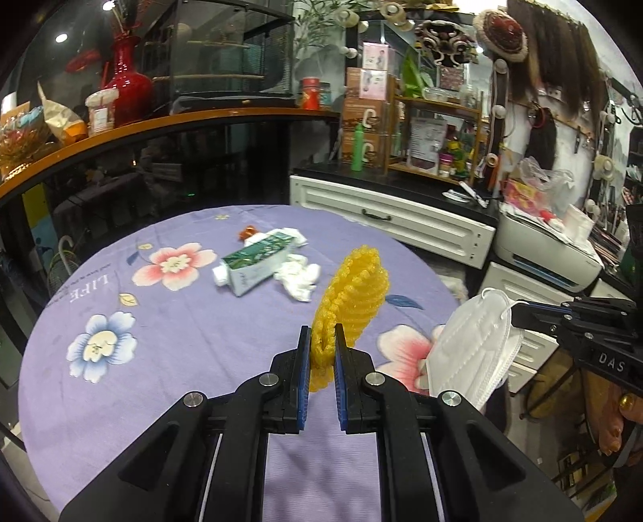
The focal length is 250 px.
How far away from the viewer does point [473, 223] sit? 631 millimeters
What's the distance from my viewpoint to the green carton at [257, 261]? 332 millimeters
nearer the camera? point [396, 162] or point [333, 226] Point [333, 226]
